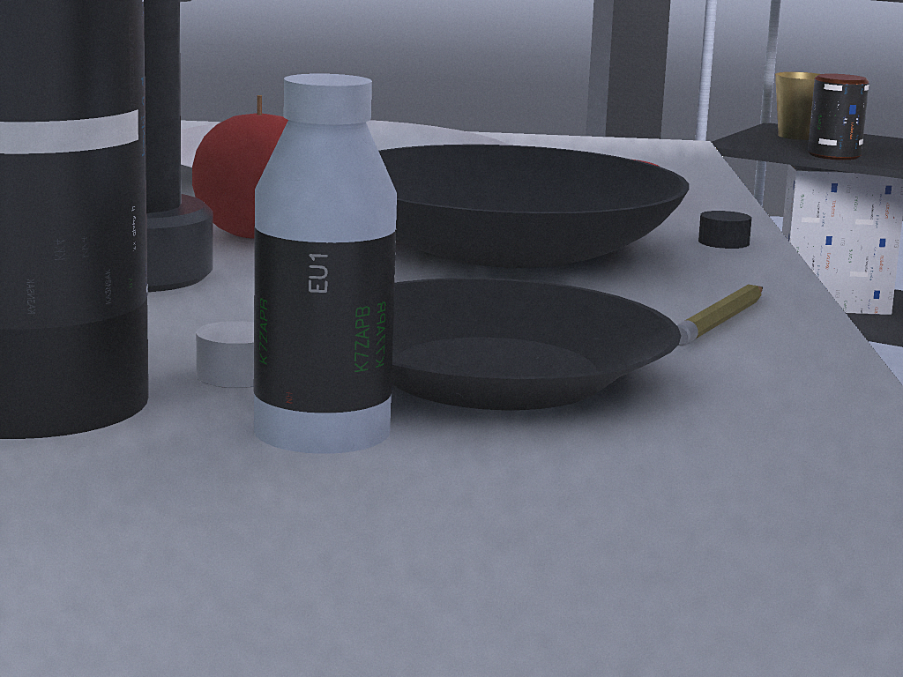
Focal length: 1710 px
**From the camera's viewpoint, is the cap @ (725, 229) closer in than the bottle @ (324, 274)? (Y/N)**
N

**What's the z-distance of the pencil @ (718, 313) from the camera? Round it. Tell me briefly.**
Its depth is about 77 centimeters.

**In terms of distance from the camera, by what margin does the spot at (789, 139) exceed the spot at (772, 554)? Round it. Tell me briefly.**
The spot at (789, 139) is farther by 199 centimeters.

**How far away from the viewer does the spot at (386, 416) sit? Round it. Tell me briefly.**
Around 61 centimeters.

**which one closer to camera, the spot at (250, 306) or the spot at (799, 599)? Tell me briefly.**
The nearer one is the spot at (799, 599).

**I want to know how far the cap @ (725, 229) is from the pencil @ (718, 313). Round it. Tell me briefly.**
Straight line: 17 centimeters.

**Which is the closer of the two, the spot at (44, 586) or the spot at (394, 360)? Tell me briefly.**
Should be the spot at (44, 586).

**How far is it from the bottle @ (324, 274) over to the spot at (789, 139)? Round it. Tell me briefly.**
Just about 203 centimeters.

